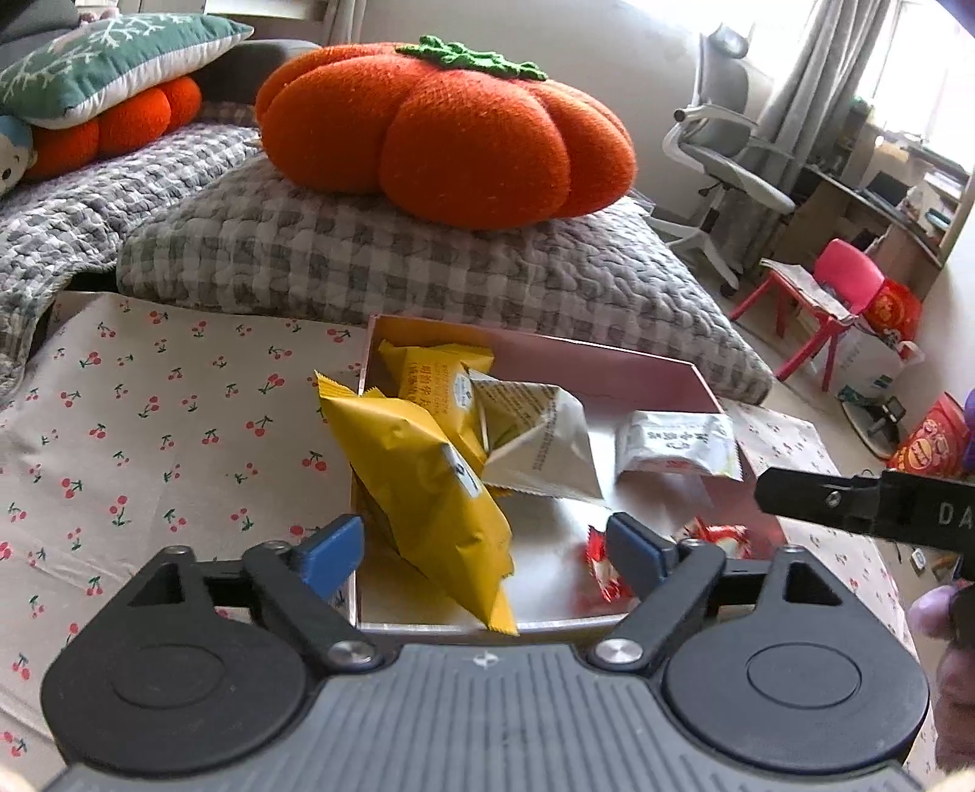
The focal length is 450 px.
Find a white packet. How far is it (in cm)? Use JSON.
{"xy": [699, 443], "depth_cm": 27.5}
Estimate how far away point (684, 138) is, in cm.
138.9
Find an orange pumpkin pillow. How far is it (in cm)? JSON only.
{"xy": [468, 138], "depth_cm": 26.5}
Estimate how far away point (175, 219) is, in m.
0.278
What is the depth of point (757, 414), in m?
0.409
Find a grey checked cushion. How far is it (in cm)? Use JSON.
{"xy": [255, 243], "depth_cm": 28.9}
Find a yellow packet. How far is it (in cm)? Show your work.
Pixel: (448, 526)
Edge pixels: (389, 522), (468, 467)
Span in pixels = sqrt((468 - 389)^2 + (522 - 467)^2) = 96 px
Real span: about 3.9 cm
Depth = focal length * real span / span in pixels = 450 * 3.9 / 96 = 18.3 cm
